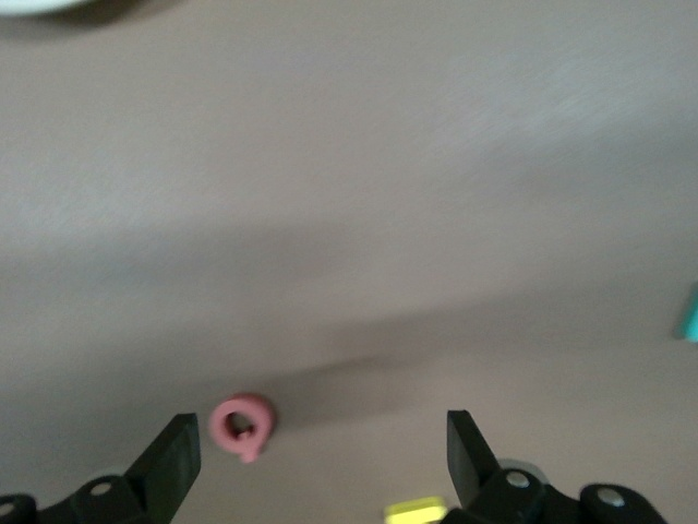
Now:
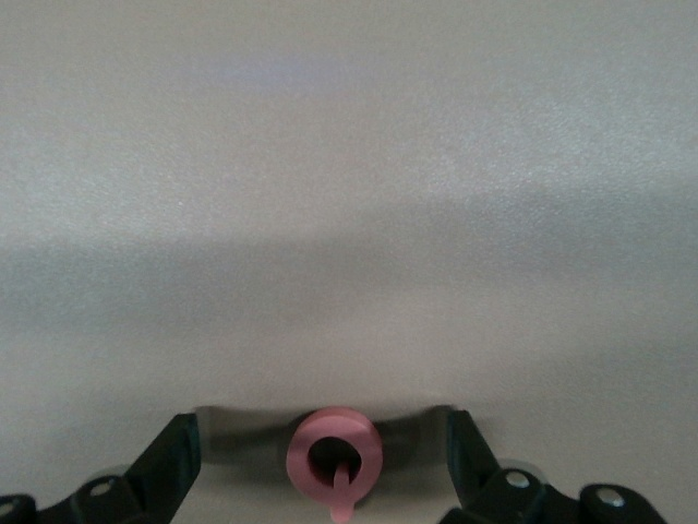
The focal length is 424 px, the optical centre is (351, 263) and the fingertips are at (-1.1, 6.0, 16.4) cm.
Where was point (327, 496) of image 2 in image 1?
[237, 446]
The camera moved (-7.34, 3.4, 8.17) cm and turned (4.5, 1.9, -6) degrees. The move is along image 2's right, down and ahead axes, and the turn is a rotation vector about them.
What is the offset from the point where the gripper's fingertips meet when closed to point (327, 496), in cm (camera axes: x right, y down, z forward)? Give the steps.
In image 1: (237, 446)
Lens distortion: small
Corrected for the turn = (237, 446) rotated by (-4.5, -1.9, 6) degrees = (196, 475)
Disparity in x = 196 − 327 = -131 px
Pixels from centre = 196 − 351 = -155 px
Depth = (focal length × move right − pixels from centre × move ahead) / disparity = (424 × (-7.34) − (-155) × 8.17) / (-131) = (-3112.16 − (-1266.35)) / (-131) = -1845.81 / (-131) = 14.1 cm
Right of the camera = (x − centre x) × depth / focal length = (327 − 351) × 14.1 / 424 = -0.8 cm
Down from the camera = (y − centre y) × depth / focal length = (496 − 263) × 14.1 / 424 = 7.7 cm
From the fingertips = (right, down, depth) − fingertips = (-0.8, 7.7, 14.1) − (-1.1, 6.0, 16.4) = (0.3, 1.7, -2.3) cm
Between the fingers? maybe
